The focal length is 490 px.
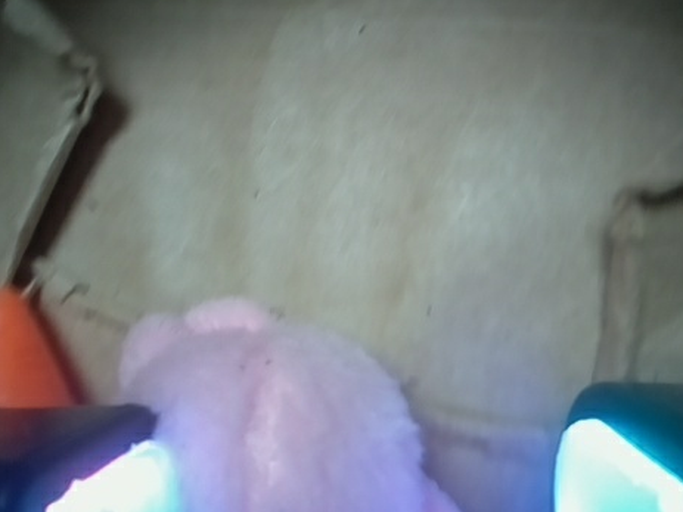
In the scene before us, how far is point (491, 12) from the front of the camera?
84 mm

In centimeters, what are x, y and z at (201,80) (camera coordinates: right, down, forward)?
(-2.8, -3.5, 9.7)

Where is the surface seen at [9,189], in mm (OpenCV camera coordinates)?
(-70, -14, 100)

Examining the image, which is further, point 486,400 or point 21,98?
point 21,98

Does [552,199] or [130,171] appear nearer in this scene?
[552,199]

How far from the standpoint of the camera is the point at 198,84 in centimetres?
9.7

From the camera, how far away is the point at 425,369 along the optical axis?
0.247 feet

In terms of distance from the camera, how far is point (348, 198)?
0.084m

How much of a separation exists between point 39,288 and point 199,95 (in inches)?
1.95

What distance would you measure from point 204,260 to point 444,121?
4.9cm

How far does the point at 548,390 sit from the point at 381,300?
0.029m

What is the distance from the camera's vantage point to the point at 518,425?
0.231ft

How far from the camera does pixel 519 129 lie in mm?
80

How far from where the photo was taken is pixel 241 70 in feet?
0.311

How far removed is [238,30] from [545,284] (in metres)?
0.075

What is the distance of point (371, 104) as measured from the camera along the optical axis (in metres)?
0.087

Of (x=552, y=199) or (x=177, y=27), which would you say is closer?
(x=552, y=199)
